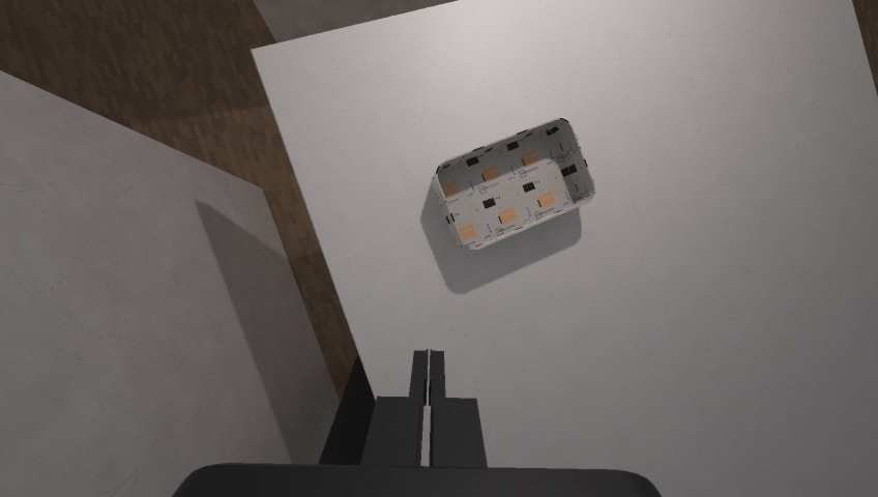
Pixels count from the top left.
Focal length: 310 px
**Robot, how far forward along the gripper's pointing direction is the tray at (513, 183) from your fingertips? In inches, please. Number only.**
12.9

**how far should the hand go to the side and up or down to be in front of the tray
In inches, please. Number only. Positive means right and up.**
[4.4, 2.0]

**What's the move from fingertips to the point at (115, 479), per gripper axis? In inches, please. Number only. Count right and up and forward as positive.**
[-12.3, -8.4, 4.0]

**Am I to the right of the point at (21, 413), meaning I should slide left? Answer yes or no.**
Yes.

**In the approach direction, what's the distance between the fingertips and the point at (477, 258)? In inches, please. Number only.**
11.5

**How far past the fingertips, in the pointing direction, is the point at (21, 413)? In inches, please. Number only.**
3.1

